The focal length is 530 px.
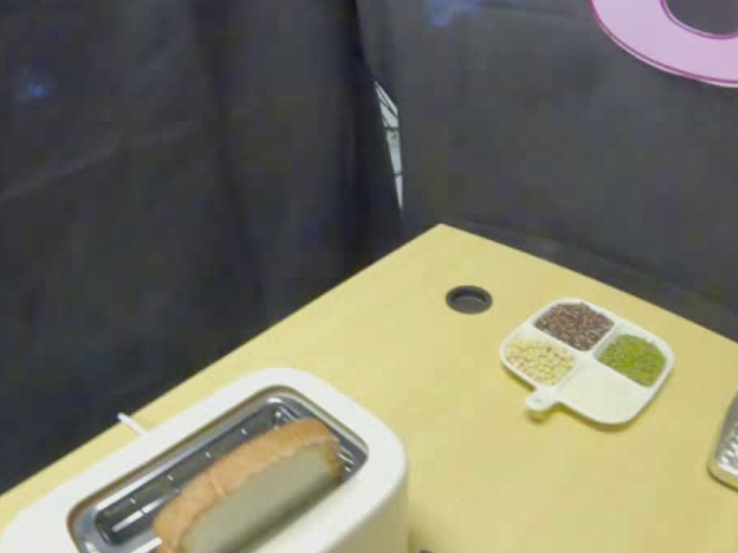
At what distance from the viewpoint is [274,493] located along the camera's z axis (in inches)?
6.82

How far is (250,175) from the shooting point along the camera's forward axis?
693mm

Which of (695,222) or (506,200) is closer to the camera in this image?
(695,222)

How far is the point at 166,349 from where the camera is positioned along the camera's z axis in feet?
2.257

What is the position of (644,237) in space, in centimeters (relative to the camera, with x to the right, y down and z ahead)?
(35.4, -7.1, 62.0)

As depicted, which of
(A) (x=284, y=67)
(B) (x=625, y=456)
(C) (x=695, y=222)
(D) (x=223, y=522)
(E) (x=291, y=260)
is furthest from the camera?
(E) (x=291, y=260)

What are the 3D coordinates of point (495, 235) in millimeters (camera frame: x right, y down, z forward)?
(187, -73, 774)

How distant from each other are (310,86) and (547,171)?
342 millimetres

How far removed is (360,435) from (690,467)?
335 millimetres

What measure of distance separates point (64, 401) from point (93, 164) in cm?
35.5

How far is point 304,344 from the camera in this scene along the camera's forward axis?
536mm

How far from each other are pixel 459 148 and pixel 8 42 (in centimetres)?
59.8

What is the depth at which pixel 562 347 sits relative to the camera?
49.7cm

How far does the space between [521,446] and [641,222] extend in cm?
38.7

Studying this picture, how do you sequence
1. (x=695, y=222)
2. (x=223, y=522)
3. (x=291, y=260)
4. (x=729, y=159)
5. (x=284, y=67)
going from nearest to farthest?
(x=223, y=522) < (x=729, y=159) < (x=695, y=222) < (x=284, y=67) < (x=291, y=260)

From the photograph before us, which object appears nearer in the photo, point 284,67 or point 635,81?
point 635,81

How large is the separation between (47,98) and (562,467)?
660 millimetres

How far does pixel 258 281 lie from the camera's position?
757 mm

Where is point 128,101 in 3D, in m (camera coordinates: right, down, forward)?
(-0.269, -0.248, 0.551)

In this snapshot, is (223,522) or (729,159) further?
(729,159)

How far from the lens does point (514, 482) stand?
0.378 m

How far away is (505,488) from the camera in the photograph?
1.226 ft

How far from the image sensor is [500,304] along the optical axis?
0.595m
